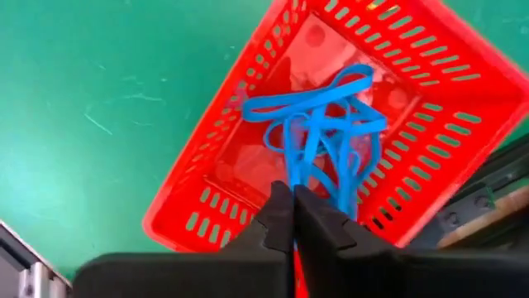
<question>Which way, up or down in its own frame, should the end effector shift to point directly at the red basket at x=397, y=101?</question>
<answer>Go up.</answer>
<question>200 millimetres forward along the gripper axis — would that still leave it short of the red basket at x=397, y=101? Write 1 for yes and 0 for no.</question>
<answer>0</answer>
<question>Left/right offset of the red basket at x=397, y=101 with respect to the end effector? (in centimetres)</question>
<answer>It comes to 7.0 centimetres to the right.</answer>
